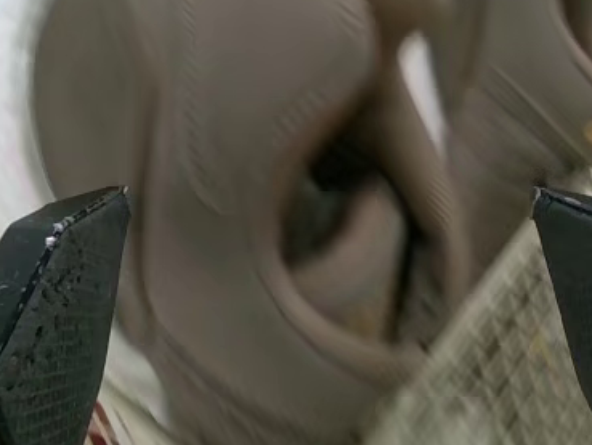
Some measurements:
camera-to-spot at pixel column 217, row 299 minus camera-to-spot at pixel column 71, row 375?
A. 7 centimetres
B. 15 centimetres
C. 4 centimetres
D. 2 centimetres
C.
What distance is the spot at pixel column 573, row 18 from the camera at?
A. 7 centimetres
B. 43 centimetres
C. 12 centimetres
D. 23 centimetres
D.
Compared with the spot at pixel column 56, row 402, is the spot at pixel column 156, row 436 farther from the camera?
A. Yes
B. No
A.
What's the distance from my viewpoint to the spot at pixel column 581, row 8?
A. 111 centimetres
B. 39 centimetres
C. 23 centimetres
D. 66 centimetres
C.
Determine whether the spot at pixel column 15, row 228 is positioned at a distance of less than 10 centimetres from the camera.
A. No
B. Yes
B.
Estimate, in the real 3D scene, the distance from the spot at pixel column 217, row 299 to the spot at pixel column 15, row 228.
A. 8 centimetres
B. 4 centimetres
B.
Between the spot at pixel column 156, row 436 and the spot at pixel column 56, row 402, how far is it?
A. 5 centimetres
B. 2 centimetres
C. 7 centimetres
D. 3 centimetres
C.
